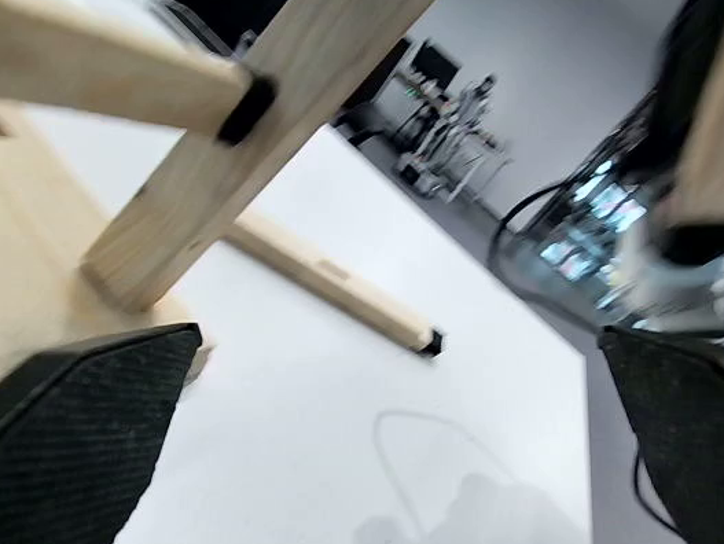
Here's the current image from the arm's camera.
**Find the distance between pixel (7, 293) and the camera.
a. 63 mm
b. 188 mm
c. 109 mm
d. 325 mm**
b. 188 mm

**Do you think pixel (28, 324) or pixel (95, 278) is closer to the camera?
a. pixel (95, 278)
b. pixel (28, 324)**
b. pixel (28, 324)

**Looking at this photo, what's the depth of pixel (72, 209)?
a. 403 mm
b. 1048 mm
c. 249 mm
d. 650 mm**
c. 249 mm

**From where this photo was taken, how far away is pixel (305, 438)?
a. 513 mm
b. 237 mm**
b. 237 mm

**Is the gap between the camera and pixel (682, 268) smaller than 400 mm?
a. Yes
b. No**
a. Yes

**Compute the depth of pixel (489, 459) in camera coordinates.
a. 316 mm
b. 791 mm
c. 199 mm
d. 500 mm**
a. 316 mm

